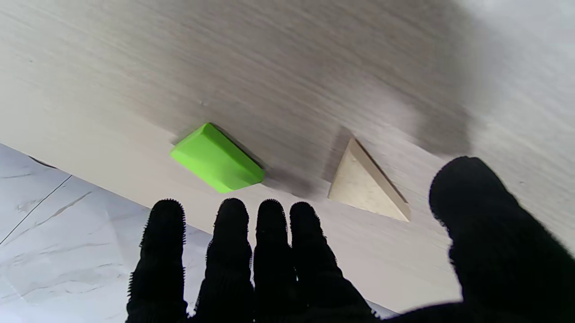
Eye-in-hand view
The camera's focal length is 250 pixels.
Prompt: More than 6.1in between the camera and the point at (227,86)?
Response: No.

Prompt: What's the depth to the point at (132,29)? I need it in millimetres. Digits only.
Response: 99

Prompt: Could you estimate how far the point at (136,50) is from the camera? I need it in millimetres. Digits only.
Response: 108

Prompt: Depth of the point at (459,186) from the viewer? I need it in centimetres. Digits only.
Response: 6.9

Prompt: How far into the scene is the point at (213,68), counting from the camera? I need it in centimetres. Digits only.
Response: 10.4

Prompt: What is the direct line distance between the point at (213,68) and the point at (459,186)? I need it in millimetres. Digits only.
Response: 98

